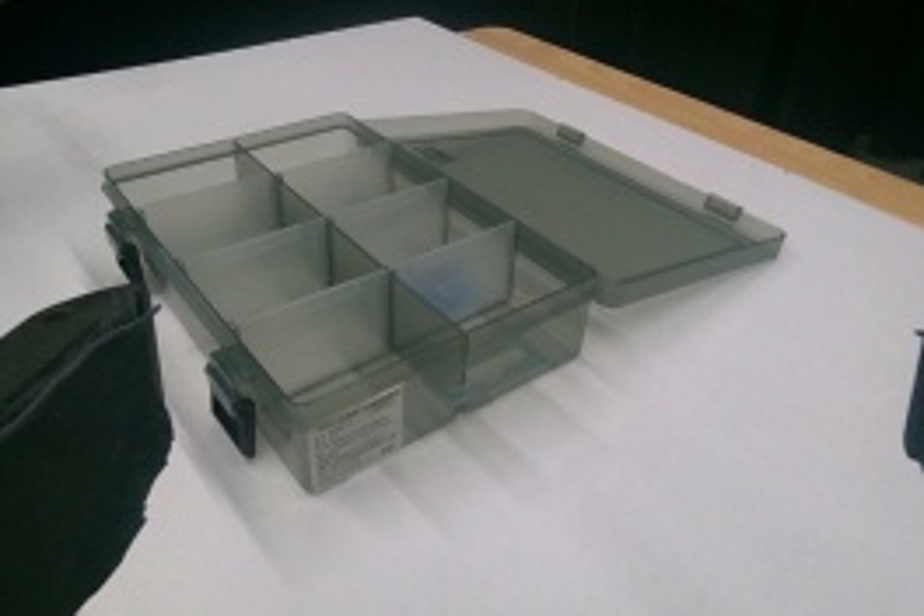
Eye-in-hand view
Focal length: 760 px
What's the actual width across the white label? Something like 3.3 centimetres.
How far is the white label @ [355, 442] located from the lid @ [659, 232]? Around 21.1 centimetres, point to point.
